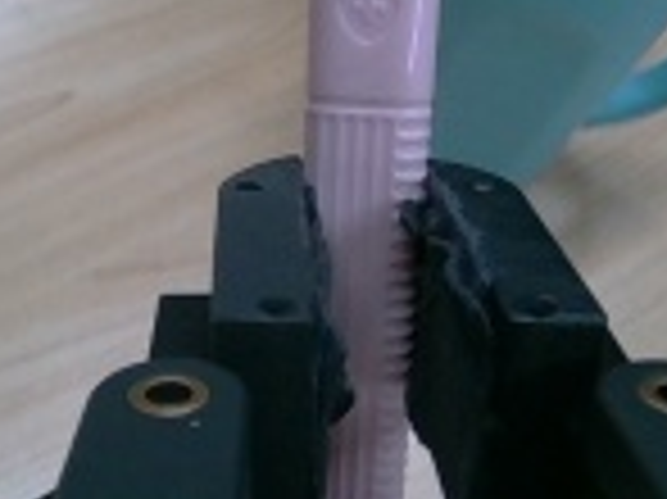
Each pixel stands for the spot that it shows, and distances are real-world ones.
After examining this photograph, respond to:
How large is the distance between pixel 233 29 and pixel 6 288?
12.0 centimetres

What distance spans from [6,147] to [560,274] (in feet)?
0.710

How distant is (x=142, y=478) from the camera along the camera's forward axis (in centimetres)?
6.4

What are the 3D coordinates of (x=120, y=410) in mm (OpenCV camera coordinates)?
(-16, 12, 70)

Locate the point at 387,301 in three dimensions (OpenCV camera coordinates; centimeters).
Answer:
(0.5, 0.5, 10.1)

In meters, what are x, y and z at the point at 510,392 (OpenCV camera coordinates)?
(0.014, 0.011, 0.080)

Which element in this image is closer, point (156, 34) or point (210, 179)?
point (210, 179)

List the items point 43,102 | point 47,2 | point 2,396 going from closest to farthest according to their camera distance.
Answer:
point 2,396
point 43,102
point 47,2

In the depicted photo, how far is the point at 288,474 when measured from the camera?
8.1cm

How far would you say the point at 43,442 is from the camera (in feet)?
0.739

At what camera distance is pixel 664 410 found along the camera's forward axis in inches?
2.91

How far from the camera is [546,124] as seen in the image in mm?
268

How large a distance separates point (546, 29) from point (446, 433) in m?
0.164

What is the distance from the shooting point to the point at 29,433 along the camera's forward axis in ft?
0.739

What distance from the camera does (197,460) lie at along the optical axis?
66 millimetres

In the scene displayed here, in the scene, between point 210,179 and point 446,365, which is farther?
point 210,179

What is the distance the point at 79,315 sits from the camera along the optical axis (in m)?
0.246

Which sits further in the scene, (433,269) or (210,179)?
(210,179)

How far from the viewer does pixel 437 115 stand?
0.881ft

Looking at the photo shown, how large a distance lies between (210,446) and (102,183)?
21.3 centimetres

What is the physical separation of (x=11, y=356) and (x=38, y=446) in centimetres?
2.5

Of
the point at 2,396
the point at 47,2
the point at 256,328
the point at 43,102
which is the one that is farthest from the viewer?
the point at 47,2

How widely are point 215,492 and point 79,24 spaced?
0.263m
